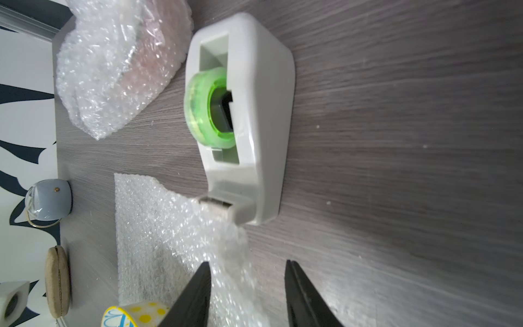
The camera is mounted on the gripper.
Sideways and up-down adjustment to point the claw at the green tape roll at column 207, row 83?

left: 27 mm, up: 80 mm

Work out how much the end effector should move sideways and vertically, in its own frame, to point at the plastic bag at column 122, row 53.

left: 93 mm, up: 95 mm

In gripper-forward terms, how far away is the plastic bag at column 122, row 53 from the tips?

84 mm

